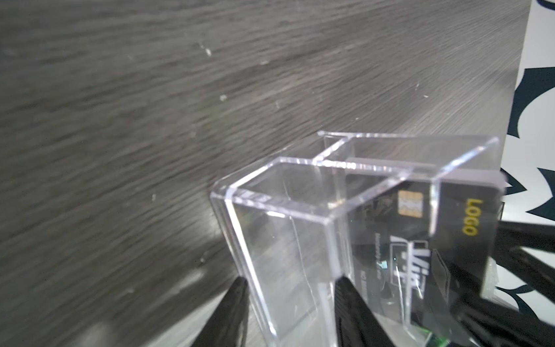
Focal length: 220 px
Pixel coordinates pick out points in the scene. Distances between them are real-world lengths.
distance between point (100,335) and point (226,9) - 4.2in
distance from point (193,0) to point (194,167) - 1.9in
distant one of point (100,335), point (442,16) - Point (442,16)
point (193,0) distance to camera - 2.6in
